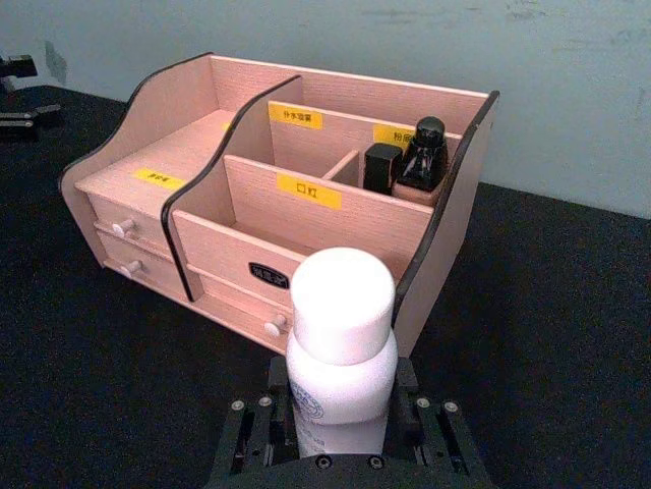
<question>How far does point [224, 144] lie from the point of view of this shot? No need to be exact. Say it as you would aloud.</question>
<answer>two hundred ninety-five millimetres</answer>
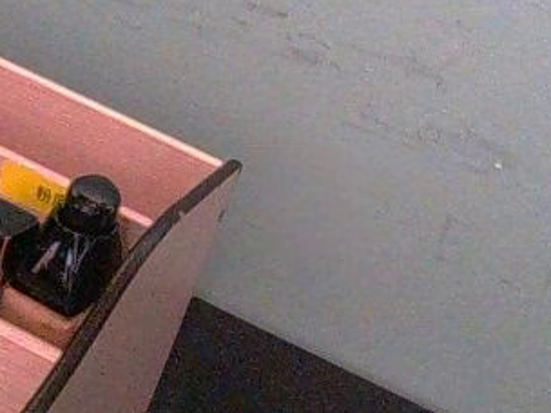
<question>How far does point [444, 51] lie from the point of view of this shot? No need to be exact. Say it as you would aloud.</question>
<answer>three hundred seventy-nine millimetres</answer>
